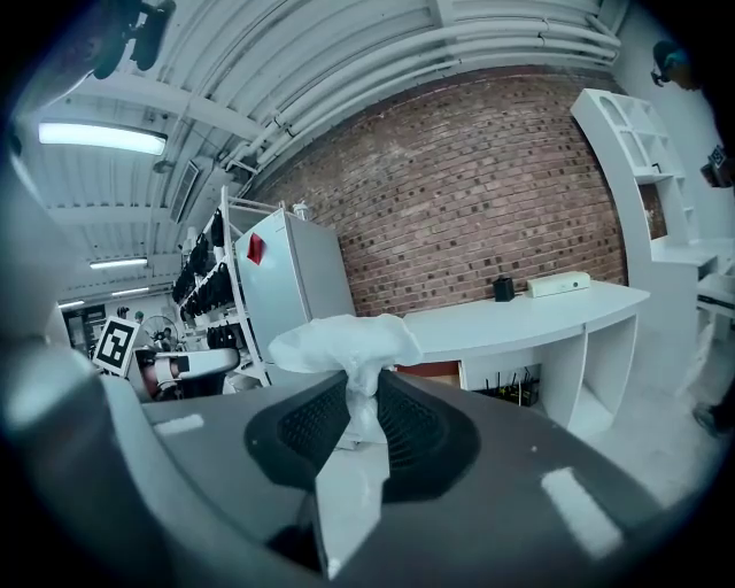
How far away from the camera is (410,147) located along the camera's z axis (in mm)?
1063

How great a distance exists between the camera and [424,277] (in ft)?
3.822

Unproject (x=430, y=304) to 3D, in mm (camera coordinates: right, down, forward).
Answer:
(426, 124, 1170)

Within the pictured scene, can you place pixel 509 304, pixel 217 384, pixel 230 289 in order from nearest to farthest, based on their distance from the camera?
1. pixel 217 384
2. pixel 509 304
3. pixel 230 289

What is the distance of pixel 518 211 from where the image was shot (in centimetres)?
84.9

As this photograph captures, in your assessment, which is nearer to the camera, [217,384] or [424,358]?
[217,384]

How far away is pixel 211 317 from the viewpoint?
1404mm

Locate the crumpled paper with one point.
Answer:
[343,341]

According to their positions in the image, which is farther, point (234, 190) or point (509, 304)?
point (234, 190)

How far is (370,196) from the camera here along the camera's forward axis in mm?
1244

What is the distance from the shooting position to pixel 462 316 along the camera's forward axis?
0.864 metres

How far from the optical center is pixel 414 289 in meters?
1.206

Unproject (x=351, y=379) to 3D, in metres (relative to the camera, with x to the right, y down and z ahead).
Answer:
(-0.010, 0.055, 0.096)

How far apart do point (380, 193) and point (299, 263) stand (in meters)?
0.810

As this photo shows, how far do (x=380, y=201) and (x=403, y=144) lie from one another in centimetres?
49.2

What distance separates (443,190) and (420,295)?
74.5 centimetres

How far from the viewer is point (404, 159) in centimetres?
109.5

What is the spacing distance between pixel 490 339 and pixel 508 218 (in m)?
0.844
